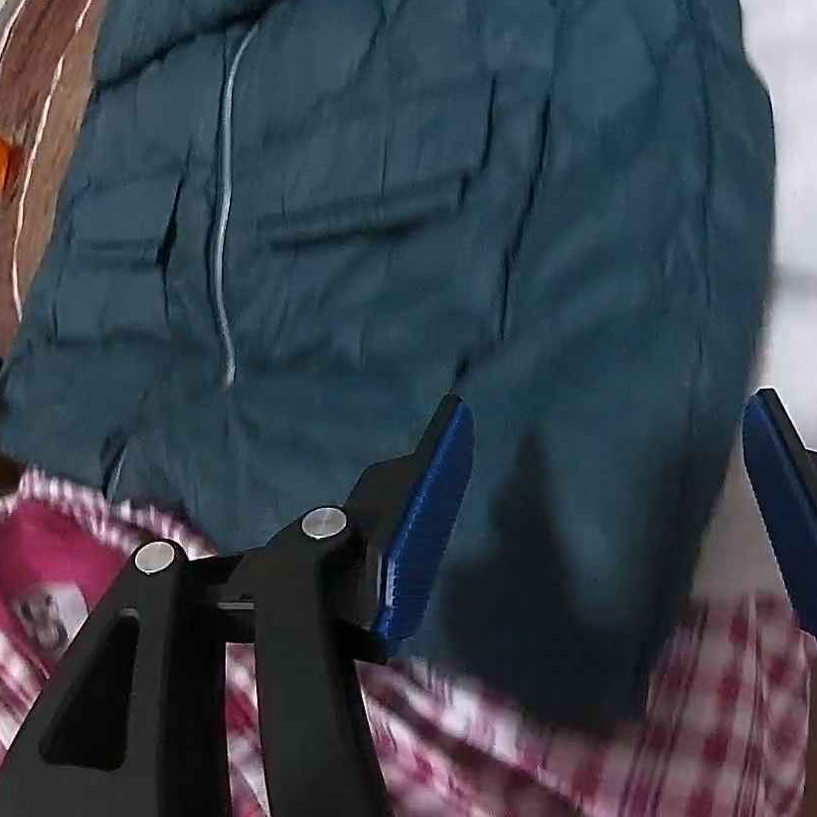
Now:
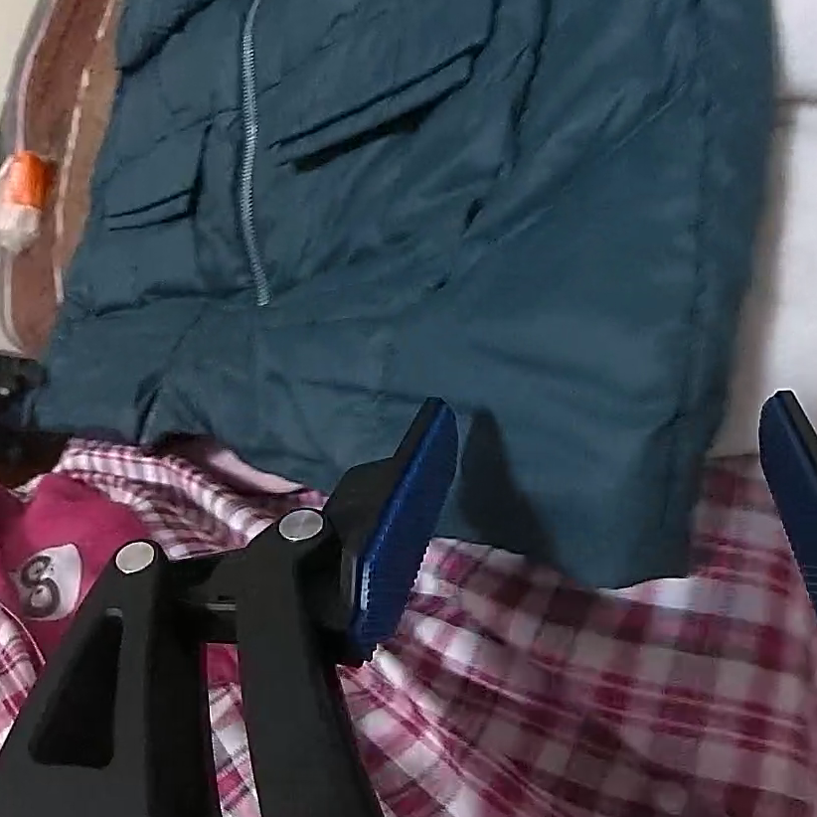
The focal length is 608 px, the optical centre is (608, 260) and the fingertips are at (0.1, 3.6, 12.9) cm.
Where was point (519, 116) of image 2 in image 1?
[511, 260]
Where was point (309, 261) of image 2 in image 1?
[285, 342]
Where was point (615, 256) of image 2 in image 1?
[604, 459]
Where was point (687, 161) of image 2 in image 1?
[681, 377]
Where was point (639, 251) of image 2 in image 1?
[627, 458]
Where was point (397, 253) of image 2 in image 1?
[383, 387]
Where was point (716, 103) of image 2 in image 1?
[711, 310]
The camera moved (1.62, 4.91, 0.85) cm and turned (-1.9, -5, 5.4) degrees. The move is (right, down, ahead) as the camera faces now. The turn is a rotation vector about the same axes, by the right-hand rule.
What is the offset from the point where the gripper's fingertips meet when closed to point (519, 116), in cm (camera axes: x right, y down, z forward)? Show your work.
Same point in image 1: (511, 260)
Lens distortion: small
Corrected for the turn = (511, 260) rotated by (1.9, 5, -5.4) degrees = (564, 247)
Parallax in y = 247 - 116 = 131 px
Pixels from centre = 247 - 260 = -13 px
Depth = (focal length * move down - pixels from centre * move ahead) / parallax = (608 * 4.91 - (-13) * 0.85) / 131 = (2985.28 - (-11.05)) / 131 = 2996.33 / 131 = 22.9 cm
Right of the camera ≈ -3.5 cm
Down from the camera ≈ -5.6 cm
Offset = (right, down, depth) - fingertips = (-3.5, -5.6, 22.9) - (0.1, 3.6, 12.9) = (-3.6, -9.2, 10.0) cm
Between the fingers? no
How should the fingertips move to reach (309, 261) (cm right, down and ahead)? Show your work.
Same point in image 1: (285, 342)
Lens distortion: too large to triangulate
Estimated depth ≈ 29.1 cm
Right of the camera ≈ -15.7 cm
Down from the camera ≈ 0.1 cm
Offset = (right, down, depth) - fingertips = (-15.7, 0.1, 29.1) - (0.1, 3.6, 12.9) = (-15.8, -3.5, 16.2) cm
Between the fingers? no
